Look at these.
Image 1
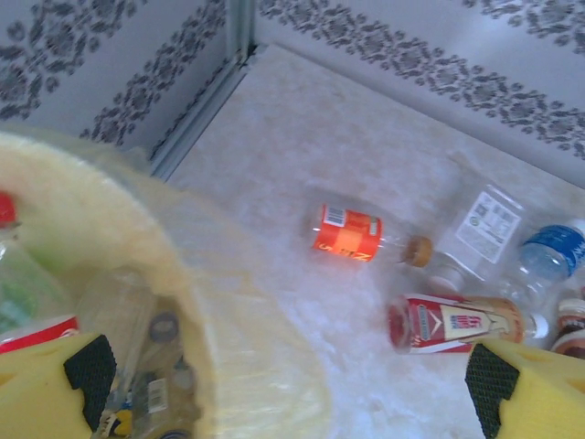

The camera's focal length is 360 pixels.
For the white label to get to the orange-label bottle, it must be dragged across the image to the left.
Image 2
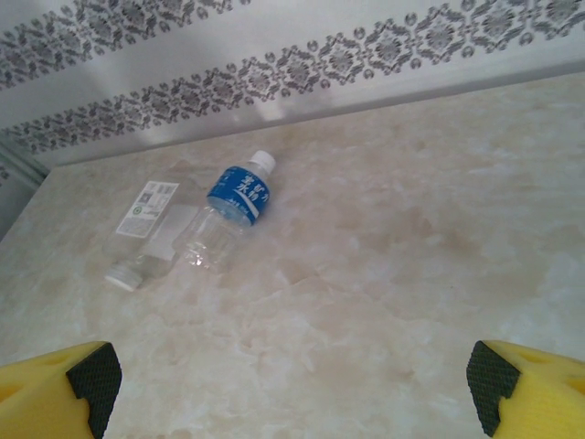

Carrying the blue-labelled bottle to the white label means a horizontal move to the left in the frame.
